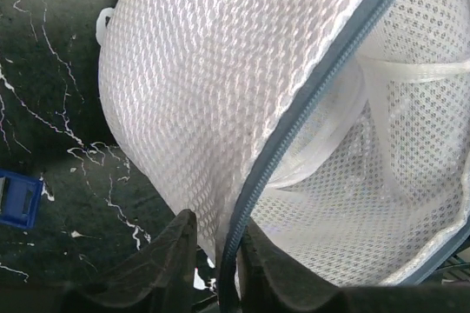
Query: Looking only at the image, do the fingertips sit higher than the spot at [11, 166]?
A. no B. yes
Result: A
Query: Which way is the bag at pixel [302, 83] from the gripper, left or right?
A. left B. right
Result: B
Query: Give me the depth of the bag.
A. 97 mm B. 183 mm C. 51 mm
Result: A
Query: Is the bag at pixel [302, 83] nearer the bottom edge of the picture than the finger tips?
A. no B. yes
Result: A
